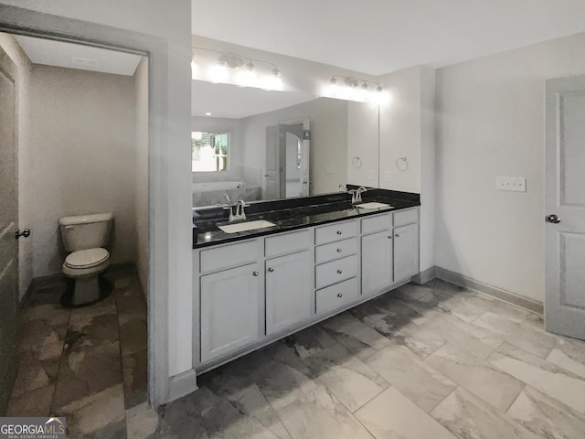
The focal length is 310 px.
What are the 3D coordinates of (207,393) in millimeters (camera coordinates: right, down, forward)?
(-485, 1000, 1793)

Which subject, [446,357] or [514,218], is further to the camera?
[514,218]

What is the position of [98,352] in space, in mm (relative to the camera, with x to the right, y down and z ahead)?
(-1373, 940, 2207)

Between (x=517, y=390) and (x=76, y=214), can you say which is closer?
(x=517, y=390)

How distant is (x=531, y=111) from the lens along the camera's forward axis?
2.65 metres

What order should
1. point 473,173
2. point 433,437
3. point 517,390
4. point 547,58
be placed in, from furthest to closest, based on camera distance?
point 473,173
point 547,58
point 517,390
point 433,437

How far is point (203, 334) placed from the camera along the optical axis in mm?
1849

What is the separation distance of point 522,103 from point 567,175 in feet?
2.55

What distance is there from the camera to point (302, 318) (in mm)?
2346

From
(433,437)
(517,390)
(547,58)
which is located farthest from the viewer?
(547,58)

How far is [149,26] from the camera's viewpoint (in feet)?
5.04

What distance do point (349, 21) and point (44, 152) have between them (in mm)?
3184

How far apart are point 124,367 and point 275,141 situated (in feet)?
6.89

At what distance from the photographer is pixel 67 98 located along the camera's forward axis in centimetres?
326

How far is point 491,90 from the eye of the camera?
9.45 ft

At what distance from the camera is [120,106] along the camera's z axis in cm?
352

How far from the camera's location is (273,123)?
285 centimetres

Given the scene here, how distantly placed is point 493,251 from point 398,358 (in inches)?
65.1

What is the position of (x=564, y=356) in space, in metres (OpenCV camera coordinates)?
(1.86, 0.93, 2.13)

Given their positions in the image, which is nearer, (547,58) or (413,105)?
(547,58)

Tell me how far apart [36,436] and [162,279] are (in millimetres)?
939

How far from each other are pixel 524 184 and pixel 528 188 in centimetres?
5

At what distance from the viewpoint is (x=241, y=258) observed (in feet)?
6.51
